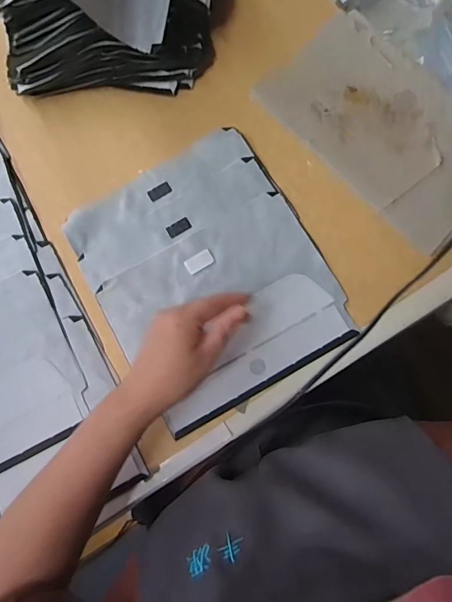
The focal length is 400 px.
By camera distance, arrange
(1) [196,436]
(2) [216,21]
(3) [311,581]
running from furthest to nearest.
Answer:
(2) [216,21], (1) [196,436], (3) [311,581]

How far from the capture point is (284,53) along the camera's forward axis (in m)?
0.525

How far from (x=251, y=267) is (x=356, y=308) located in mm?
129

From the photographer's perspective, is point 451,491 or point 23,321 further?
point 23,321

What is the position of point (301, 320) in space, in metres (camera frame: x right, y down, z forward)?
(0.086, 0.022, 0.454)

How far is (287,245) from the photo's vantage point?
0.466 meters

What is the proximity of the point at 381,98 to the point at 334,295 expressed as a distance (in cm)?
26.7

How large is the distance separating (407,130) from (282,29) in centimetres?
21.7

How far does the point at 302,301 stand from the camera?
1.498 feet

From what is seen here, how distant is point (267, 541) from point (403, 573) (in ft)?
0.264

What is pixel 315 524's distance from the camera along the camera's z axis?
26.7 centimetres

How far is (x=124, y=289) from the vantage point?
1.542ft

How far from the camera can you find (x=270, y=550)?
0.830 feet

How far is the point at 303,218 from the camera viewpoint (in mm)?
483

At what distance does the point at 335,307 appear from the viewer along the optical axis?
451 millimetres

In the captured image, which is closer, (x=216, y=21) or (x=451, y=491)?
(x=451, y=491)

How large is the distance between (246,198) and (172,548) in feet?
1.200

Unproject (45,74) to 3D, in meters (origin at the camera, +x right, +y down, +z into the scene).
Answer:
(-0.235, -0.296, 0.520)

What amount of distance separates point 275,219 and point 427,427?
270 mm

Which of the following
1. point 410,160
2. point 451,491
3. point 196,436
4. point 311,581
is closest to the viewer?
point 311,581

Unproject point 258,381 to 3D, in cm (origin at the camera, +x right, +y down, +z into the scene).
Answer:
(3.5, 8.7, 43.3)

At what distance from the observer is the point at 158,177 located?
50.4 cm

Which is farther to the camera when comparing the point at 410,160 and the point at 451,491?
the point at 410,160
